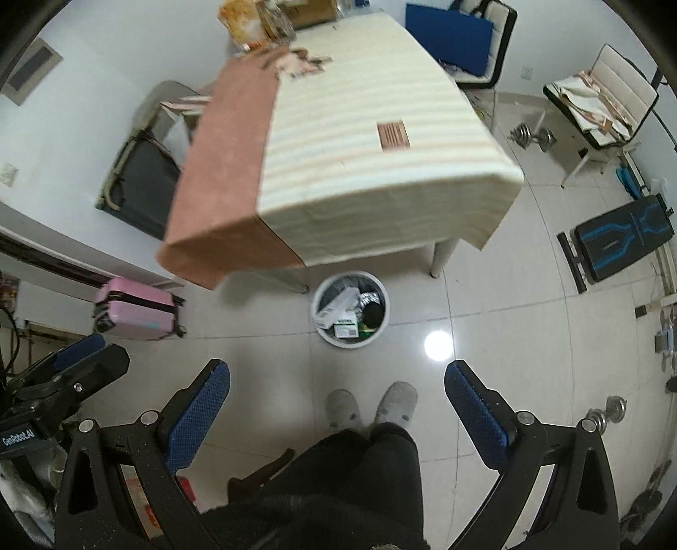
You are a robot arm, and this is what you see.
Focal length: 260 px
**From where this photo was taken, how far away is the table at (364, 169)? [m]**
Close to 0.400 m.

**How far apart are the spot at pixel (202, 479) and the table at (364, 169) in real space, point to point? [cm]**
They're about 163.0 cm apart.

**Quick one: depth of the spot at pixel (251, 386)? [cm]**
Roughly 111.7 cm.

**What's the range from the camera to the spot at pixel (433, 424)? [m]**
About 0.895 m from the camera.

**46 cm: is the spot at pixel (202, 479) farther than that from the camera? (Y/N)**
Y

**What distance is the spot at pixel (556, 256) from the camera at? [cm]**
The depth is 92.9 cm.

